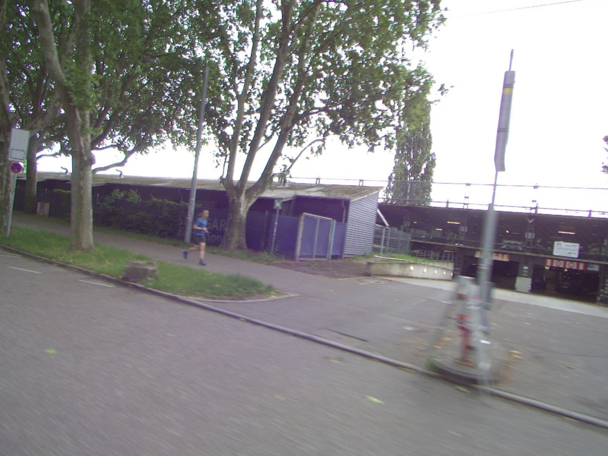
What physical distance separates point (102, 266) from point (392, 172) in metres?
62.1

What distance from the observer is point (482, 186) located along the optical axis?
102 feet

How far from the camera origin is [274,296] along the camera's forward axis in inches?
354

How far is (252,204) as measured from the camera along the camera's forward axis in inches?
757

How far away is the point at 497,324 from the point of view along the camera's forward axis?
345 inches

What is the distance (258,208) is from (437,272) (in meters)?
13.4

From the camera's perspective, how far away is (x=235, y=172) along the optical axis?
19.0 metres

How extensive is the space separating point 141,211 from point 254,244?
9601mm

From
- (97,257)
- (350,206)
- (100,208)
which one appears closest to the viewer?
(97,257)

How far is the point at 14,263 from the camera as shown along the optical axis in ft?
32.0

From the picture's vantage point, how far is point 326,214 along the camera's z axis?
22.6 meters

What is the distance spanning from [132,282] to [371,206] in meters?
18.0

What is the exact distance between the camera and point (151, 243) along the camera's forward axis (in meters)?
18.8

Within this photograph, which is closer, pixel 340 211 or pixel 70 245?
pixel 70 245

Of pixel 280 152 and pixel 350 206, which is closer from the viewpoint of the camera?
pixel 280 152

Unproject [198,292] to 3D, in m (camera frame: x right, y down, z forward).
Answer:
(-2.36, 1.39, 8.40)

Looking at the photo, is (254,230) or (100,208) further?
(100,208)

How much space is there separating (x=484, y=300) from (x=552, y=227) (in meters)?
35.2

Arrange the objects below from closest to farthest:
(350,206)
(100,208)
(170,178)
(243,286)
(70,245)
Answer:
1. (243,286)
2. (70,245)
3. (350,206)
4. (100,208)
5. (170,178)

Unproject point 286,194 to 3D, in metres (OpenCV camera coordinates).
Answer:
(-1.08, -2.00, 23.64)

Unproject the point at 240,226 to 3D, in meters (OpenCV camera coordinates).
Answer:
(-3.09, -0.08, 18.27)

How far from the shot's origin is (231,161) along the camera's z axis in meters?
19.0

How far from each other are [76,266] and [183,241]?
1124cm
